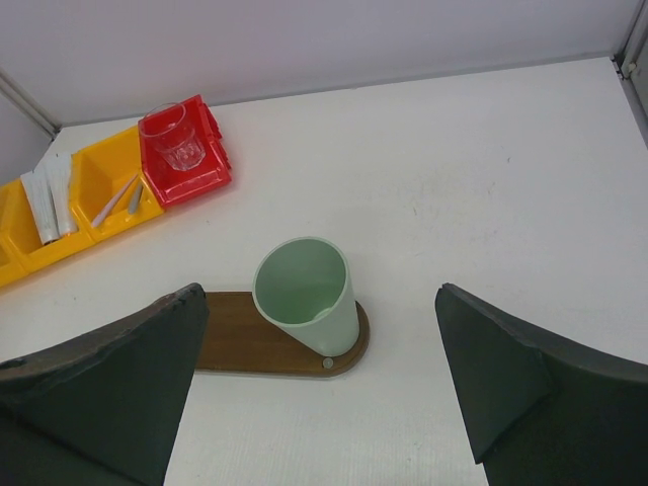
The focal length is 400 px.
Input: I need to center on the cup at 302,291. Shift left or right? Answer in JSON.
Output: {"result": "left"}
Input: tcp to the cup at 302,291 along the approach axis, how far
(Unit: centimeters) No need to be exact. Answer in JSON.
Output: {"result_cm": 14}
